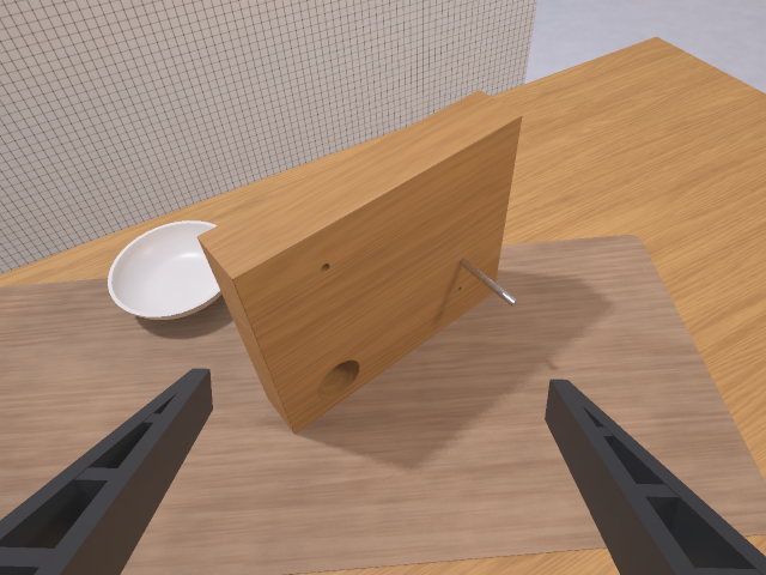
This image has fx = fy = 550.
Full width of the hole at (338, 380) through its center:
35 millimetres
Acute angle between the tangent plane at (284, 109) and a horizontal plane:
90 degrees
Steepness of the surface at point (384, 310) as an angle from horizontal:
90 degrees
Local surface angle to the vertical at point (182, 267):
90 degrees
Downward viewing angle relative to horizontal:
50 degrees
